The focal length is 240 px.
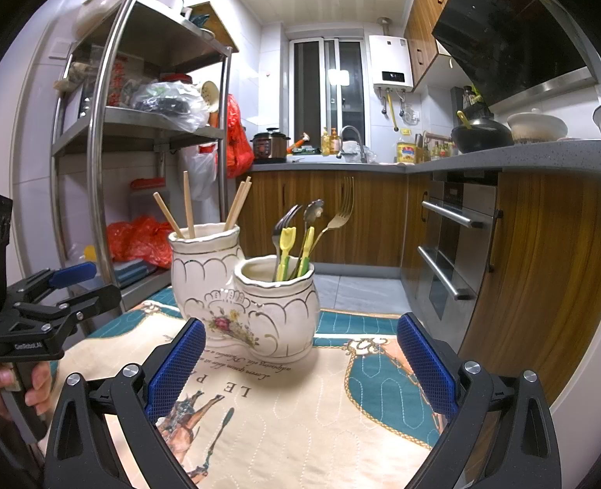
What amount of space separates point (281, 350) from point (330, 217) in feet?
4.65

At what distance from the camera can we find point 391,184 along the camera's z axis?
4.734ft

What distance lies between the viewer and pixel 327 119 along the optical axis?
2027 millimetres

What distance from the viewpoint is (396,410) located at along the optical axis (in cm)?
16.1

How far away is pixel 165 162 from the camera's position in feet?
3.09

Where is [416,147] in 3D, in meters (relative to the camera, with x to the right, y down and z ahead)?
(0.889, -0.751, 1.581)

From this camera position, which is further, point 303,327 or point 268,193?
point 268,193

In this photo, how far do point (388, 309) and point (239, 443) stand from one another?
1.25 meters

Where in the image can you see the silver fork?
[276,229]

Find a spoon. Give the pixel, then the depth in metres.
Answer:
(314,212), 0.255 metres

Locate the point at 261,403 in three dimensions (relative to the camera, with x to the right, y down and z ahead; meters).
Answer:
(-0.035, 0.142, 0.180)

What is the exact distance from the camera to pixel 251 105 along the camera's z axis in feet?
5.88

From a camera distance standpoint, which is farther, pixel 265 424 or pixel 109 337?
pixel 109 337

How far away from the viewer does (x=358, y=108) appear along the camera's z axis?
6.362 ft

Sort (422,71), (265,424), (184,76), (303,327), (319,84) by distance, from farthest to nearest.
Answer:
(319,84)
(422,71)
(184,76)
(303,327)
(265,424)

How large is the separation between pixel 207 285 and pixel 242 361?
92 mm

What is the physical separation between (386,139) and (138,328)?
2.10m

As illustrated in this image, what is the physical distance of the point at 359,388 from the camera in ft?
0.64

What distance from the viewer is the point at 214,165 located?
1.06 m
